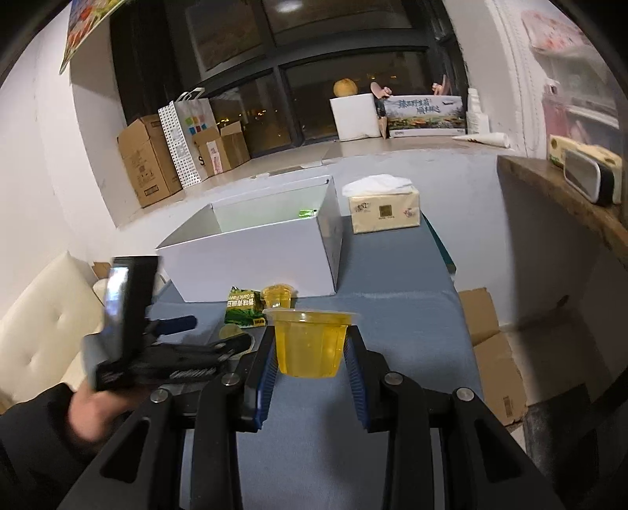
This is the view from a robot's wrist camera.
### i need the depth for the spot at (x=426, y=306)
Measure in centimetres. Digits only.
27.7

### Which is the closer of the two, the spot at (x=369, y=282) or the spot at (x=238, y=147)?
spot at (x=369, y=282)

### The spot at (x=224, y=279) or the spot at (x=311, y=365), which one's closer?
spot at (x=311, y=365)

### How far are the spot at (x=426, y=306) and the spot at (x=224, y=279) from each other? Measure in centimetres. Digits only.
28.9

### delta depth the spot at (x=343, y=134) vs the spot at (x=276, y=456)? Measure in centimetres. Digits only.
64.1

